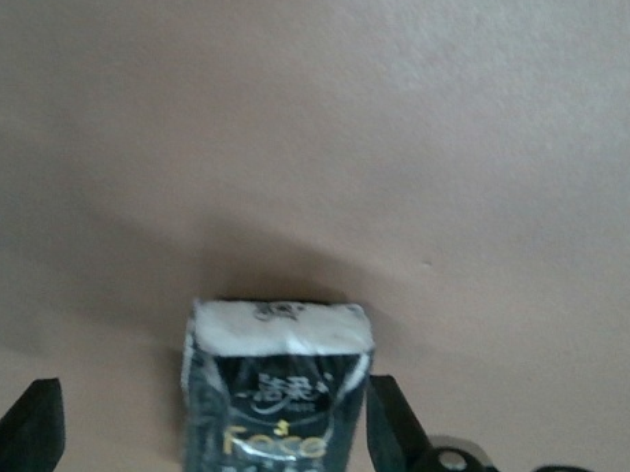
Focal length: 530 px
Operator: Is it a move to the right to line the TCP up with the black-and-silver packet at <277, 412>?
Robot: Yes.
